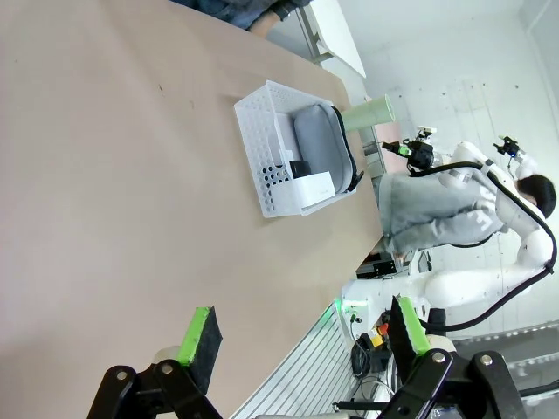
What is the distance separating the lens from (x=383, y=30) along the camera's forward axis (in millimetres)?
2543

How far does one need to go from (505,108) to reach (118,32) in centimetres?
300.8

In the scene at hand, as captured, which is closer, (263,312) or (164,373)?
(164,373)

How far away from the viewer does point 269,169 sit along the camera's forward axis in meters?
0.48

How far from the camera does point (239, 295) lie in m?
0.42

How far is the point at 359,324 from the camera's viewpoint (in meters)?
1.00

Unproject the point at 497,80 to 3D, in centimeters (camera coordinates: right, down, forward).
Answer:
(195.0, -119.4, 217.7)

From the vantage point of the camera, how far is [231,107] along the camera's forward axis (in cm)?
48.1

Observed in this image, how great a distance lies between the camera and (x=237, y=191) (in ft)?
1.51

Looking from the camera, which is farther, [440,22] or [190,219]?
[440,22]

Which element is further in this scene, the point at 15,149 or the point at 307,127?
the point at 307,127

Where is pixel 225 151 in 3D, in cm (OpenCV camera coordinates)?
(-7.8, -9.2, 45.3)

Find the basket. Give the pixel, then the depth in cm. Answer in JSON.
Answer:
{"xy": [262, 153], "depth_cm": 47.7}

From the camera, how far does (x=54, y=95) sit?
0.786 feet

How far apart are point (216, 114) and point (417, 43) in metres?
2.81

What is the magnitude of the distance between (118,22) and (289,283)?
18.68 inches

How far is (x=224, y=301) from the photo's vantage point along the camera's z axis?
1.303 ft

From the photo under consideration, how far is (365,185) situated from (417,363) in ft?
3.13
